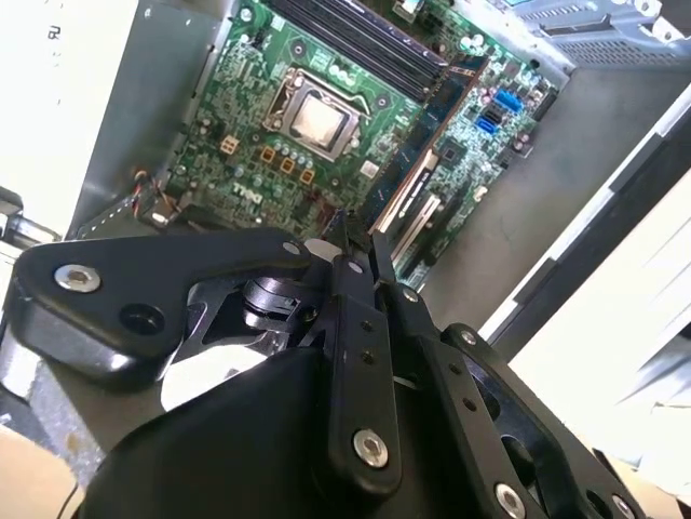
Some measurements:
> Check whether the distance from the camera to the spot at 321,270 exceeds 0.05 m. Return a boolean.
true
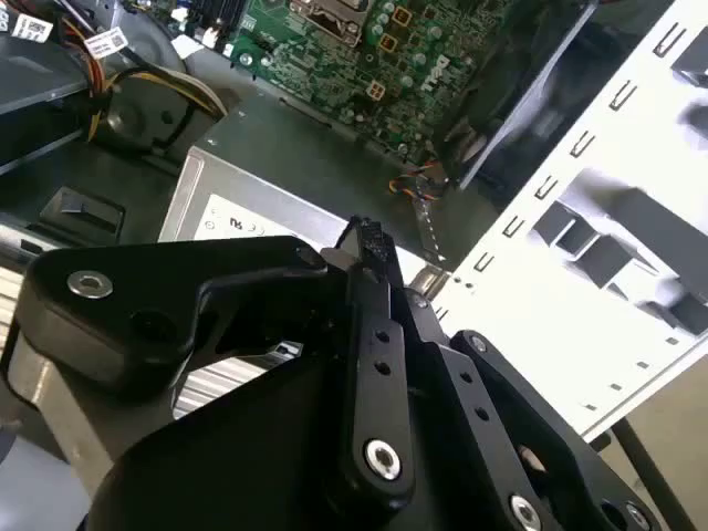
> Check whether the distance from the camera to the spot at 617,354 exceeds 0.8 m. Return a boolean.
false
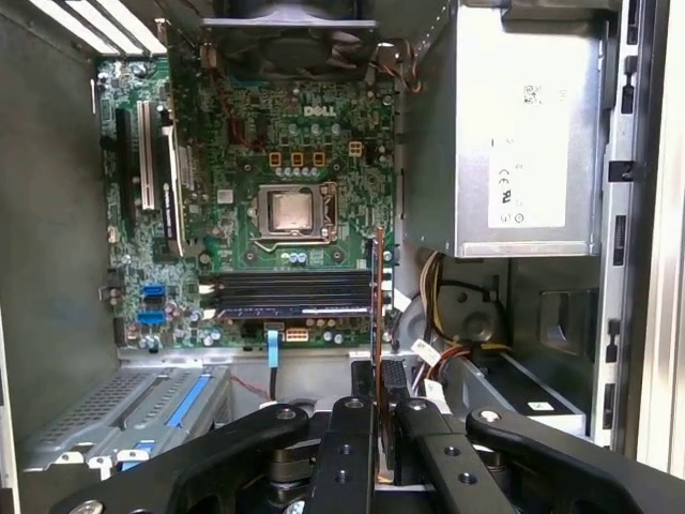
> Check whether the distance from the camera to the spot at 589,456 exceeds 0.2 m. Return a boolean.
false
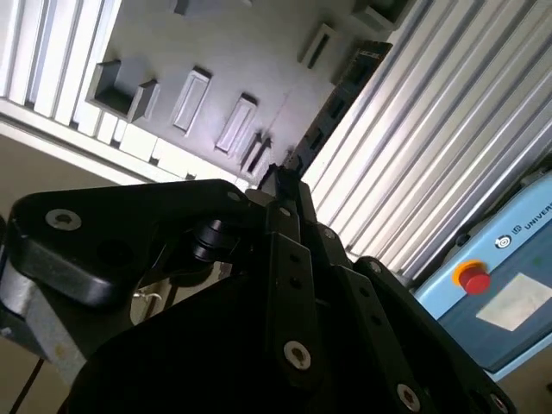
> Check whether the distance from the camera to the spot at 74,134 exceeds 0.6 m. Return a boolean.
false
